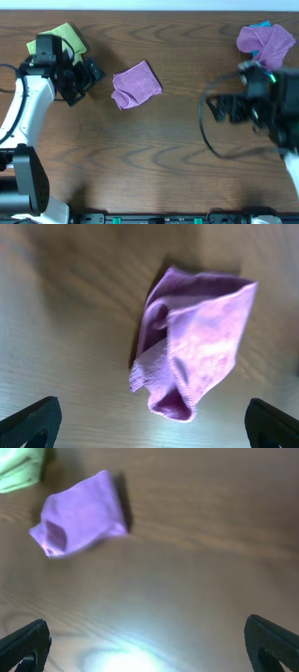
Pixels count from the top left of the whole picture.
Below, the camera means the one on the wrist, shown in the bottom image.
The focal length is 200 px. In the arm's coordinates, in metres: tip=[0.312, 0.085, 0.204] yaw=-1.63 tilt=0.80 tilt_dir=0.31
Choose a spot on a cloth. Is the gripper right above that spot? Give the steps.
Cloth: pixel (82, 513)
Going straight down, the gripper lands at: (194, 626)
Offset right in the picture: about -0.172 m
Offset up in the picture: about 0.186 m
Picture right, in the arm's axes = (cos(yaw), sin(yaw)) = (cos(-1.63), sin(-1.63)) = (-0.059, -0.998)
Picture up, in the arm's axes = (-sin(yaw), cos(yaw)) = (0.998, -0.059)
Move = offset right * picture right + offset up * picture up = -0.172 * (-0.059, -0.998) + 0.186 * (0.998, -0.059) = (0.196, 0.161) m
New position = tip + move = (0.312, 0.085) + (0.196, 0.161) = (0.508, 0.246) m
Distance to move = sqrt(0.196^2 + 0.161^2) = 0.254 m
Lined up (within 0.02 m)? 0.254 >= 0.02, so no
